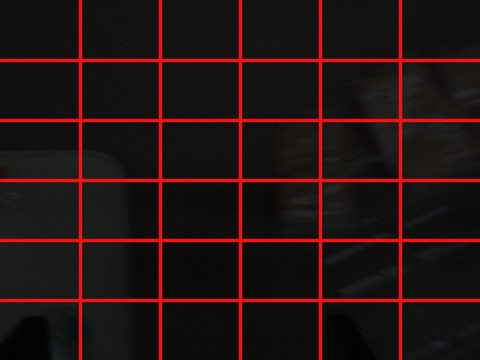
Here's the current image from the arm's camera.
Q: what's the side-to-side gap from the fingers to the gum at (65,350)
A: Close to 14.6 cm left.
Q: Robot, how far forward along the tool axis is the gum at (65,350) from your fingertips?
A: 28.7 cm in the pointing direction.
